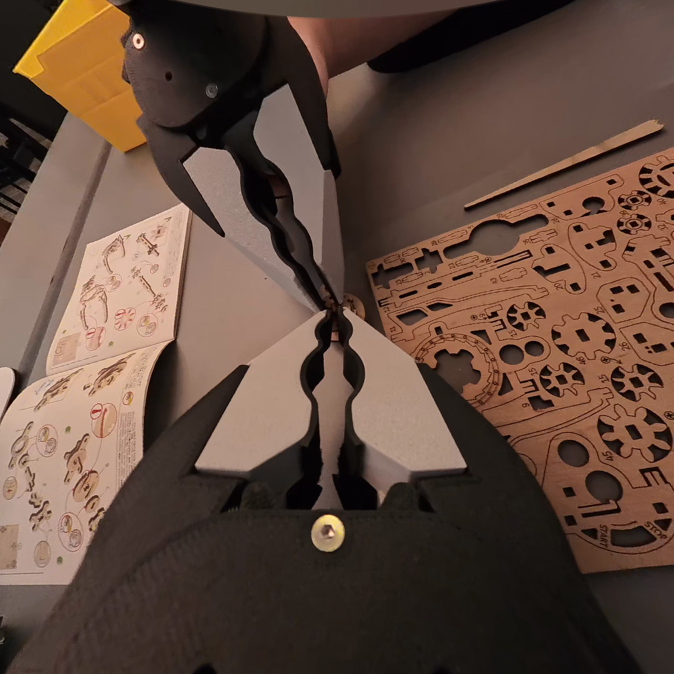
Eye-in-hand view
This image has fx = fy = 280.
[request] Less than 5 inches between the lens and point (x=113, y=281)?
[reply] no
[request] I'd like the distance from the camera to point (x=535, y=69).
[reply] 7.8 inches
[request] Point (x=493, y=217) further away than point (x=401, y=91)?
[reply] no
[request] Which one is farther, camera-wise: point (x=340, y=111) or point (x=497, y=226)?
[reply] point (x=340, y=111)
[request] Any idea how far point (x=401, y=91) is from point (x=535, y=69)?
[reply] 3.8 inches
